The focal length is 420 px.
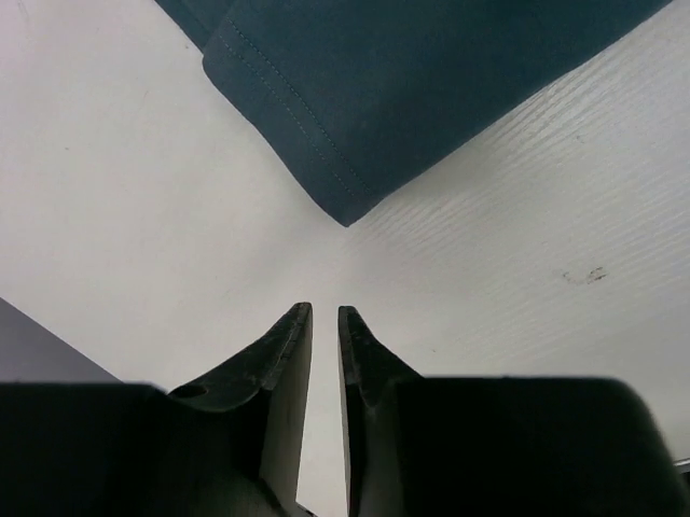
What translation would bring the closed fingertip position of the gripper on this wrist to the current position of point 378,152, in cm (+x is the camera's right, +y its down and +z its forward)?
(2.1, -6.2, 1.7)

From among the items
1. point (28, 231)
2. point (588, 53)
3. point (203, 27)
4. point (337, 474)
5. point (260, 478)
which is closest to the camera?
point (260, 478)

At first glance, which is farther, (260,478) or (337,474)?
(337,474)

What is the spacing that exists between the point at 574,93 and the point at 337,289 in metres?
0.13

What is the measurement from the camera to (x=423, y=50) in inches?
5.67

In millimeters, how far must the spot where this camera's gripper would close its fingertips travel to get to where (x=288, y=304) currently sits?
79

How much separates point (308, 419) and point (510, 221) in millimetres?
185

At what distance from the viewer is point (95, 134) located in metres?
0.19

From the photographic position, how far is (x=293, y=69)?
0.15 meters

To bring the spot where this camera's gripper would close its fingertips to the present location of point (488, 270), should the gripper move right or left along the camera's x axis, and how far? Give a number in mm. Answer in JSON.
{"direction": "right", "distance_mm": 72}

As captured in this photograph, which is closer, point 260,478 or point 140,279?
point 260,478

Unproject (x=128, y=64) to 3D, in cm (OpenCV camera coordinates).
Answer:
(-8.7, -8.2, 17.0)

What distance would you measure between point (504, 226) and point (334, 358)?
0.12m

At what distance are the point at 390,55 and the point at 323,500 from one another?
0.32 m

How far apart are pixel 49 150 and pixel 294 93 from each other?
0.13m

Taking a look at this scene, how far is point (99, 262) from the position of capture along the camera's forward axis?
0.24m

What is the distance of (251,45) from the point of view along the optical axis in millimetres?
151

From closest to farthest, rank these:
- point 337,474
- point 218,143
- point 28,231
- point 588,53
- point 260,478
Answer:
point 260,478 → point 588,53 → point 218,143 → point 28,231 → point 337,474

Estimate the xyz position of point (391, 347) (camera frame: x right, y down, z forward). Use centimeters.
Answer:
(2.8, 4.4, 22.6)

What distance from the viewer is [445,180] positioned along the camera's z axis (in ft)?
0.56

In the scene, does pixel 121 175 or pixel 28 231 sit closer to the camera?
pixel 121 175

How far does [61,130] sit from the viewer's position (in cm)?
19.5

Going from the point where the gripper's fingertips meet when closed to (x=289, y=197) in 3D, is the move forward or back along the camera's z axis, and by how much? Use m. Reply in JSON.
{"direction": "forward", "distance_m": 0.040}

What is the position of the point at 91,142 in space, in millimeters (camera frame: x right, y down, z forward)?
(-117, -58, 195)

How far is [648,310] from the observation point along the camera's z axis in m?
0.18

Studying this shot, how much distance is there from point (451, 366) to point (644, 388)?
0.306 feet

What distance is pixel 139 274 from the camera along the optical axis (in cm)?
23.6
